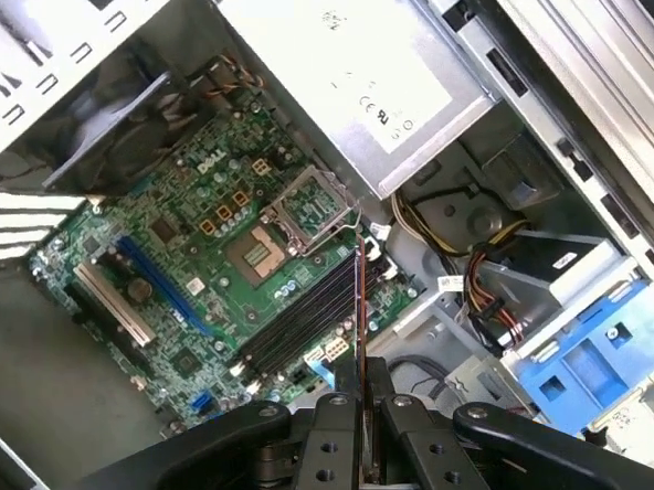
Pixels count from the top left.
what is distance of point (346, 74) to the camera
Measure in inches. Estimated at 8.7 inches.
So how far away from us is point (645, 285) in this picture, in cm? 21.9 centimeters, roughly.
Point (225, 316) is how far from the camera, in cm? About 37.8 centimeters from the camera.
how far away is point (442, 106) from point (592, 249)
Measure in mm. ~109 millimeters
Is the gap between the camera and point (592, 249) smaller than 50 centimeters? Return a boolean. true
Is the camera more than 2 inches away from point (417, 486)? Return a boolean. true
